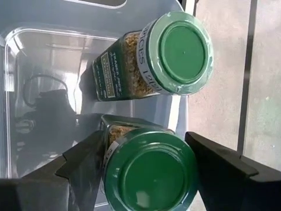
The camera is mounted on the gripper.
The point at (135, 190) is at a depth of 3 inches.
Looking through the camera, the lid seen at (152, 178) is about 3 inches away.
Between the point at (189, 140) and the point at (81, 51), the one closer to the camera is the point at (189, 140).
The depth of the point at (22, 67) is 6 inches.
The point at (213, 11) appears at a camera distance of 11 inches.
The point at (180, 47) lies at a distance from the point at (189, 140) of about 2 inches.
